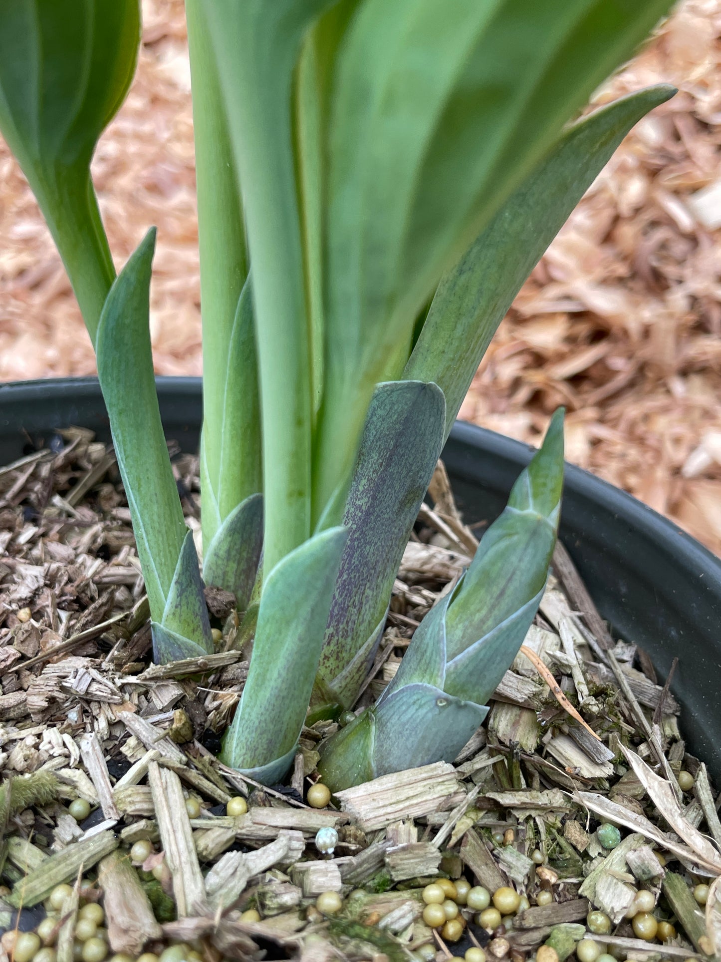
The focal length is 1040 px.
**From the camera, how far is the rolled leaf spear seen at (x=459, y=640) (inches)?**
6.8

**The surface at (x=261, y=158) is it farther from camera than the blue-green leaf seen at (x=148, y=453)?**
No

**Depth comparison between the purple-speckled leaf seen at (x=378, y=525) and the surface at (x=365, y=342): which is farther?**
purple-speckled leaf seen at (x=378, y=525)

**Depth estimate for the pointed leaf tip seen at (x=543, y=474), please. Report lengths in inches.**
6.6

**What distance is there between the purple-speckled leaf seen at (x=378, y=525) and the blue-green leaf seen at (x=148, y=453) (inches)?**
1.7

**Between the pointed leaf tip seen at (x=543, y=474) and the rolled leaf spear seen at (x=459, y=640), how far is it (inches)?**
1.2

